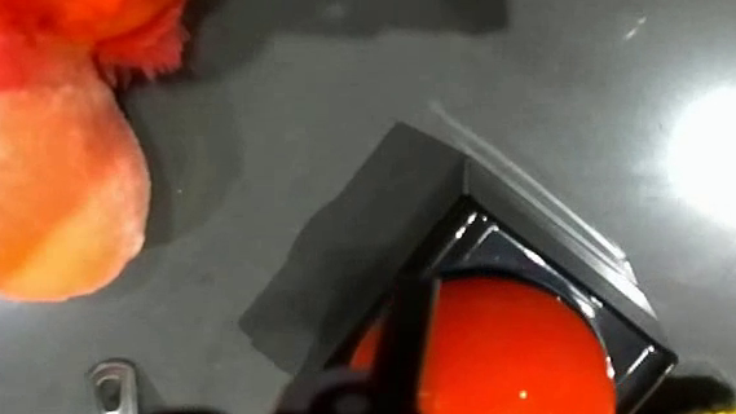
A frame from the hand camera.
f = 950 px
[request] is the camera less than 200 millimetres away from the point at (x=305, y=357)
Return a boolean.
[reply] false
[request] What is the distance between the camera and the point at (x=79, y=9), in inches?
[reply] around 12.6 inches
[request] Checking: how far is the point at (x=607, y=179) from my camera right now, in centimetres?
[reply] around 37.3 centimetres
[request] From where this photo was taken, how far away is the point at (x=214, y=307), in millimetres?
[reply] around 405 millimetres
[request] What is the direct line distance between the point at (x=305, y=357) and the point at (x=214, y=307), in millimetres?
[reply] around 43 millimetres
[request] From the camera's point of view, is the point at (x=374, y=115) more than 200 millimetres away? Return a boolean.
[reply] true
